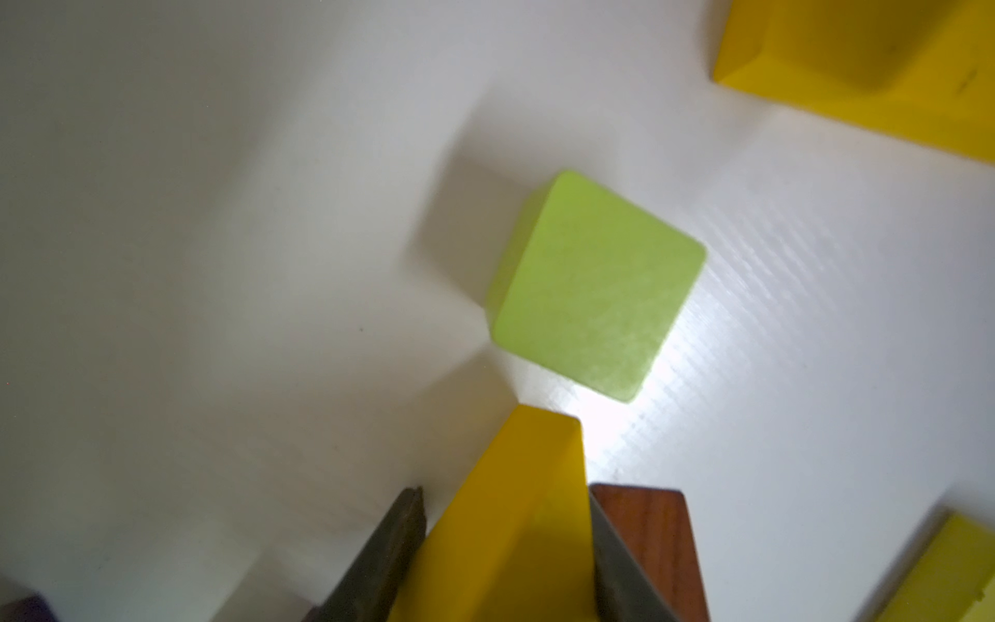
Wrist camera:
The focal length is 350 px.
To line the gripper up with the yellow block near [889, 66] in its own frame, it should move 7cm to the right and 10cm up.
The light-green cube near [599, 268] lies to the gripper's right.
